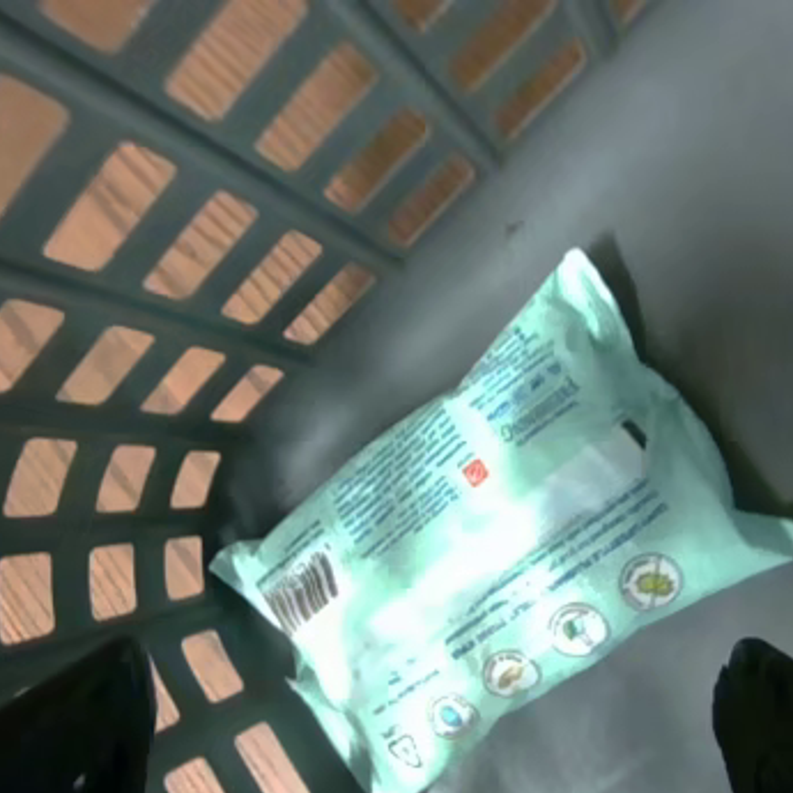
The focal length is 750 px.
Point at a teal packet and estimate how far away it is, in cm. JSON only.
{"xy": [525, 525], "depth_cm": 16.3}
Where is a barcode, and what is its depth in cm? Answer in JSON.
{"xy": [304, 594], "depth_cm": 18.9}
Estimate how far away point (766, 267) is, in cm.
17.3
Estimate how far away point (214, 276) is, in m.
0.16
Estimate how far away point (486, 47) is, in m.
0.15
